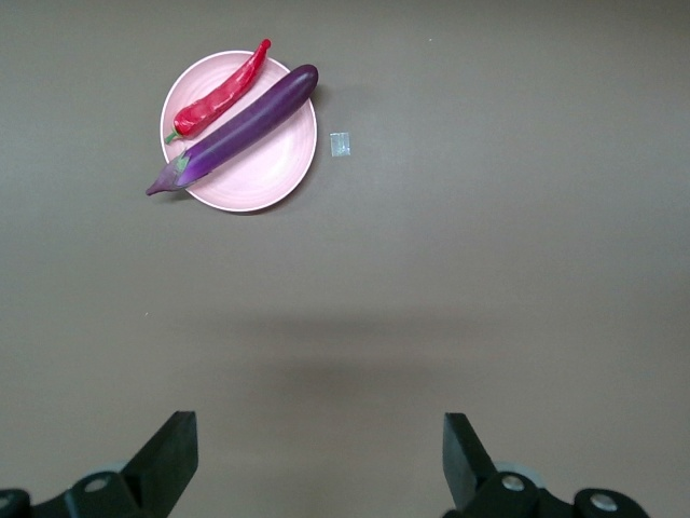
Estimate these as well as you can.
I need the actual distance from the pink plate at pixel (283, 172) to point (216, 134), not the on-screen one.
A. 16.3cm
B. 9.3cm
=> B.
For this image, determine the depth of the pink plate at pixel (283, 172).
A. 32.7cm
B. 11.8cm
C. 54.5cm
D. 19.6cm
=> C.
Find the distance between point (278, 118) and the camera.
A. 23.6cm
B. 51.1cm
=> B.
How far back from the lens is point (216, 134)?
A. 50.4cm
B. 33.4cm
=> A.
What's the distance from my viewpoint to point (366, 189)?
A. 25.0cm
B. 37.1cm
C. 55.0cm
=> C.
